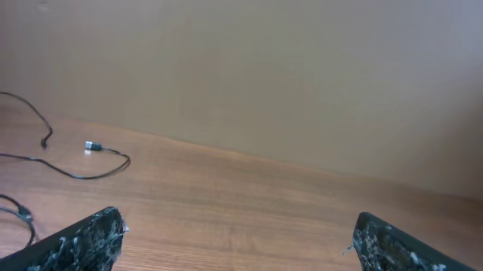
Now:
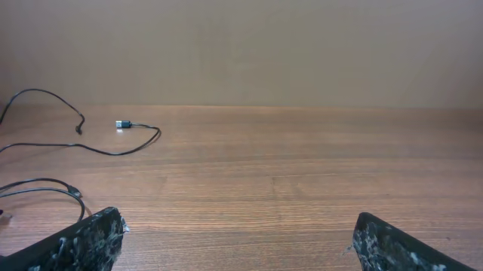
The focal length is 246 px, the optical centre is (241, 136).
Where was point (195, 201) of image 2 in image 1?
[152, 241]
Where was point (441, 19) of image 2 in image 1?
[393, 108]
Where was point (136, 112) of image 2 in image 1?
[109, 135]
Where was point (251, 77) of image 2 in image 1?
[228, 123]
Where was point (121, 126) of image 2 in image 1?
[90, 148]
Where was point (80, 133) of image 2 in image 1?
[44, 147]
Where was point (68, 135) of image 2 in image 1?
[31, 148]
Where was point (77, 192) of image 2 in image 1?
[28, 214]
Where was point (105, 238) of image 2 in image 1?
on the gripper
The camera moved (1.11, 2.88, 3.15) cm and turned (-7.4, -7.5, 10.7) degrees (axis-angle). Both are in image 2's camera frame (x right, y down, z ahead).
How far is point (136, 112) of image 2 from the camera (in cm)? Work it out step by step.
Match in image 1: (109, 135)
Lens distortion: small
Without the rotation = (109, 135) rotated by (7.4, 7.5, -10.7) degrees = (147, 125)
Shift in y = 125 - 112 = 13 px
Pixels from centre = 125 - 136 = -11 px
Depth = (focal length * move down - pixels from centre * move ahead) / shift = (246 * 2.88 - (-11) * 3.15) / 13 = (708.48 - (-34.65)) / 13 = 743.13 / 13 = 57.2 cm
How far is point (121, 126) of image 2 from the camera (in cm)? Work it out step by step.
Match in image 1: (90, 148)
Lens distortion: small
Without the rotation = (90, 148) rotated by (7.4, 7.5, -10.7) degrees = (133, 140)
Shift in y = 140 - 126 = 14 px
Pixels from centre = 140 - 136 = 4 px
Depth = (focal length * move down - pixels from centre * move ahead) / shift = (246 * 2.88 - 4 * 3.15) / 14 = (708.48 - 12.6) / 14 = 695.88 / 14 = 49.7 cm
